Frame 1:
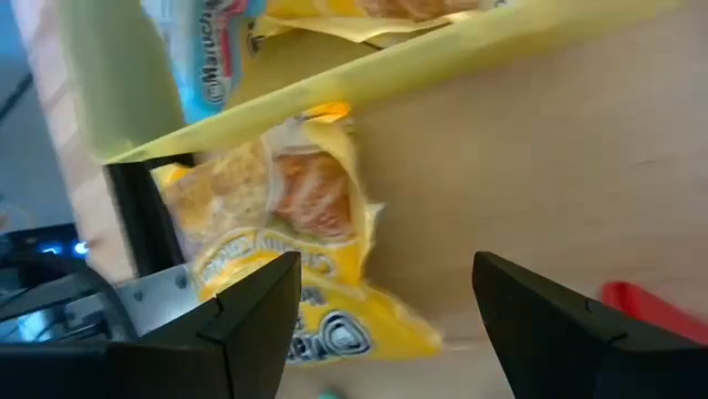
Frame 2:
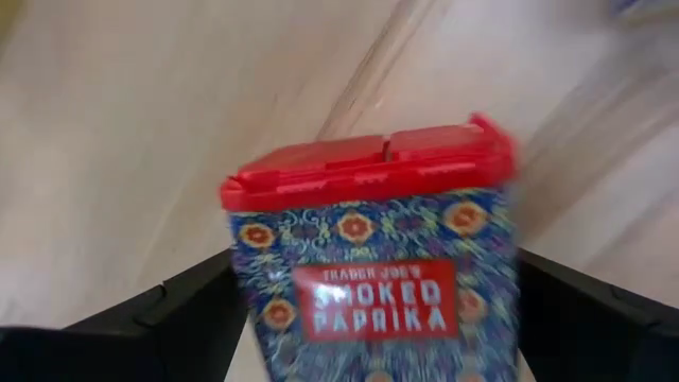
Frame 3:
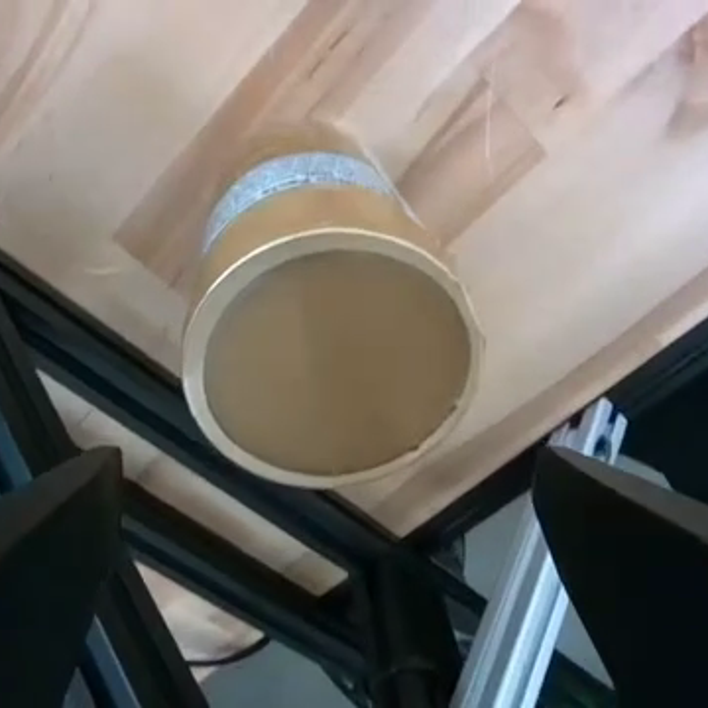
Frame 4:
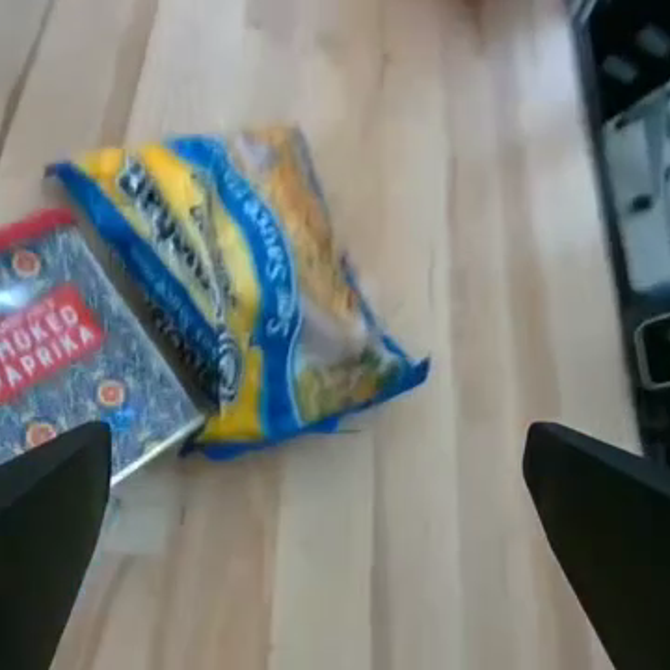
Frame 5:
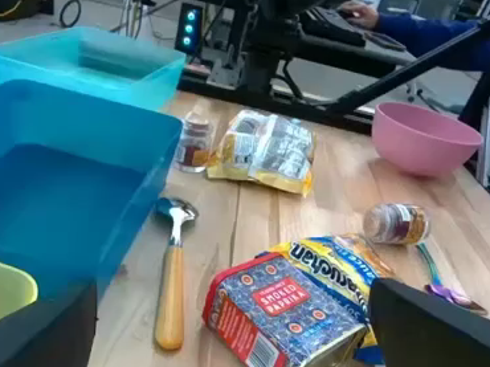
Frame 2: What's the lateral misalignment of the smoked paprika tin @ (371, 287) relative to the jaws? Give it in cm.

left 0.3 cm

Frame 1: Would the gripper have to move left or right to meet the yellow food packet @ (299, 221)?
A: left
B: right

A

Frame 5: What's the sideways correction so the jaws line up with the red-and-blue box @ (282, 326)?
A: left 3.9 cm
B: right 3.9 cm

B

